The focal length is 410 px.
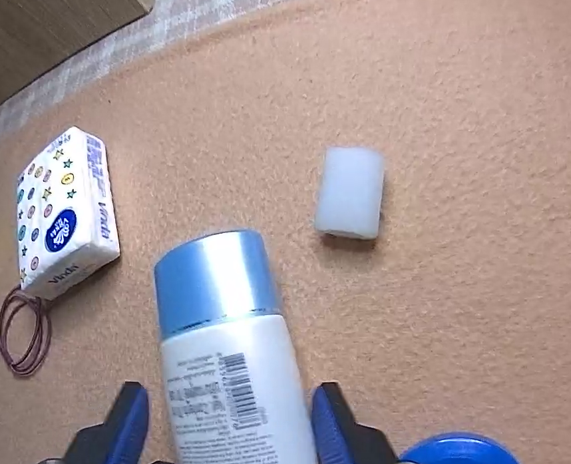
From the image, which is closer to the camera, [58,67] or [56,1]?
[56,1]

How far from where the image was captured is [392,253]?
13.4cm

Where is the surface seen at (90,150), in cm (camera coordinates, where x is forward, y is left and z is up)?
(19.2, 9.8, 4.5)

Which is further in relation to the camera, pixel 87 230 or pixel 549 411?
pixel 87 230

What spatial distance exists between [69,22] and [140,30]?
63 mm

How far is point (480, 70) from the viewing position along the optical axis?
140 millimetres

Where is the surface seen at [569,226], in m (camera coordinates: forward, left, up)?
(0.112, -0.094, 0.005)

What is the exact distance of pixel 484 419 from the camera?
4.16 inches

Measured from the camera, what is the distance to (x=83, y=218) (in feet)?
0.543

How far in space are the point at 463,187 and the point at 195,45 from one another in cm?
16.0

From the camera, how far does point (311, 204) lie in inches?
5.95

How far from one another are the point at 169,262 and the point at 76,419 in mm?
107

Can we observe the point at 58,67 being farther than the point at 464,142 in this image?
Yes

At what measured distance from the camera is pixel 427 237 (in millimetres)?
131

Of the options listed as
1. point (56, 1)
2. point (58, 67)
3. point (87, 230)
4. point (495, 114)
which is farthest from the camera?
point (58, 67)

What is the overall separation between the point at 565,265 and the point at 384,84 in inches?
3.72

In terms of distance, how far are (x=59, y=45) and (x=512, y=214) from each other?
320 mm

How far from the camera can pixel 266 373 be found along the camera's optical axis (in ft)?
0.368

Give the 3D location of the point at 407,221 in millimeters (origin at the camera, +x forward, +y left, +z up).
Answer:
(135, -41, 4)

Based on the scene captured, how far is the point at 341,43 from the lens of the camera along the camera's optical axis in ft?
0.556

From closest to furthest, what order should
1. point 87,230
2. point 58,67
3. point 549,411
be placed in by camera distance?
point 549,411 < point 87,230 < point 58,67

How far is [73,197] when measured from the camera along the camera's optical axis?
171 millimetres

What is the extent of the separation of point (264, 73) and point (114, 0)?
145mm
